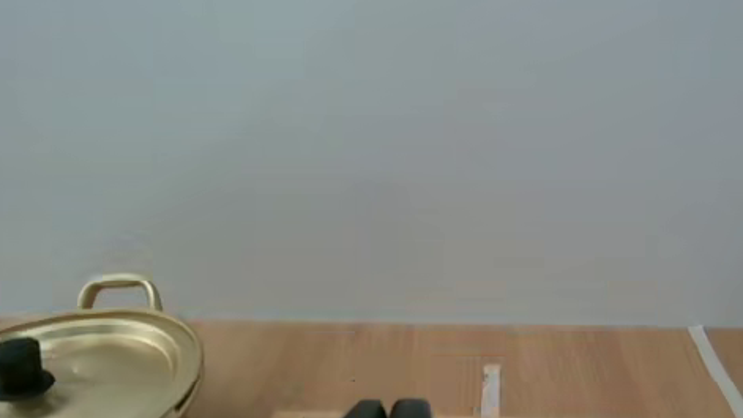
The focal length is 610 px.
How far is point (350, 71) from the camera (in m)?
0.429
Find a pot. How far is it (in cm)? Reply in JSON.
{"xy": [71, 401], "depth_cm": 30.1}
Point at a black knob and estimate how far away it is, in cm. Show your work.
Location: (11, 358)
Edge pixels: (16, 338), (23, 399)
Size in pixels = √((23 − 16)² + (399 − 338)²) = 61 px
Real size ≈ 3.1 cm
Distance = focal length × real size ÷ size in pixels = 610 × 3.1 ÷ 61 = 31.0 cm
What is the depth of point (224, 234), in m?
0.490
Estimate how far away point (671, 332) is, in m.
0.493
